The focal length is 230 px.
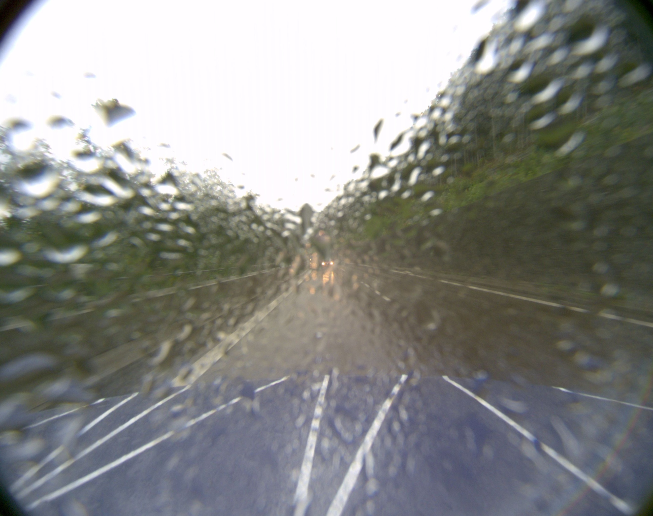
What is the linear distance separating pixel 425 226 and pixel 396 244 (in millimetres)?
7046

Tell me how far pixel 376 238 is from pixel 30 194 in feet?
134

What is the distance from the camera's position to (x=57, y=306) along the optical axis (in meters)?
8.75

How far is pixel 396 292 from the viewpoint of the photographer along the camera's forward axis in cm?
1034

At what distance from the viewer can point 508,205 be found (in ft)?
36.7

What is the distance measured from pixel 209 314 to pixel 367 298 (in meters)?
5.66

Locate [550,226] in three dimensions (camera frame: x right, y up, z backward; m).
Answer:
(8.35, 1.26, -8.61)

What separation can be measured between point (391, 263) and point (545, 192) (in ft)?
59.7

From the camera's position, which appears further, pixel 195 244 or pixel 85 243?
pixel 195 244

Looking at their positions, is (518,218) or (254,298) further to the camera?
(518,218)

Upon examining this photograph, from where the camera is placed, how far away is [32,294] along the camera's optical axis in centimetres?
824

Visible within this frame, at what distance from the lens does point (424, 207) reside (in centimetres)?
4000

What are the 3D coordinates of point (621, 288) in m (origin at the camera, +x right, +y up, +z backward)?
(7.74, -0.74, -6.05)

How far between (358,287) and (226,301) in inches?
272

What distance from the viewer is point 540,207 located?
9.23 meters

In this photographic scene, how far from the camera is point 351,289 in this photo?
11102 millimetres

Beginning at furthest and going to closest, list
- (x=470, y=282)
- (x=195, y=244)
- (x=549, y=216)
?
(x=195, y=244), (x=470, y=282), (x=549, y=216)

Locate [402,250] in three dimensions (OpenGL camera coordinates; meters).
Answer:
(8.08, 1.05, -24.71)

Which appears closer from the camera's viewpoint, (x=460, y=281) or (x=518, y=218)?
(x=518, y=218)

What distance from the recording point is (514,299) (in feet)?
25.9

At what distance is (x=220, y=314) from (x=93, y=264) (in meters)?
7.81

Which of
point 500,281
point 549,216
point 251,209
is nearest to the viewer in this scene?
point 549,216

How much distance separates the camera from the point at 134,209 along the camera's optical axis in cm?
2140
